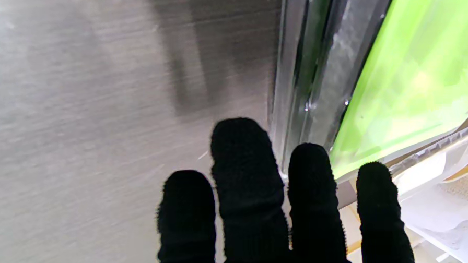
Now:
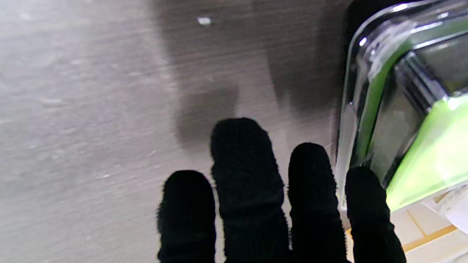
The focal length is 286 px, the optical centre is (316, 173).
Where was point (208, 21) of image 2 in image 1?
out of view
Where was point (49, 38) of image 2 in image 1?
out of view
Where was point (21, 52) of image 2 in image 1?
out of view
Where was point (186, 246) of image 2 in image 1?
on the gripper
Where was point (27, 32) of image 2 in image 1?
out of view
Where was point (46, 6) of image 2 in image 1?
out of view
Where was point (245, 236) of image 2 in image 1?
on the gripper
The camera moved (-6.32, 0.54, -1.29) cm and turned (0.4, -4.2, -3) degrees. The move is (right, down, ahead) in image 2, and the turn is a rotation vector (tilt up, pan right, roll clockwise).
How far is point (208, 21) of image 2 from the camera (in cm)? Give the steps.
In image 1: out of view, so can't triangulate
Depth ≈ 8.9 cm
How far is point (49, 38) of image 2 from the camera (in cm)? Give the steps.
In image 1: out of view, so can't triangulate
Depth ≈ 7.4 cm
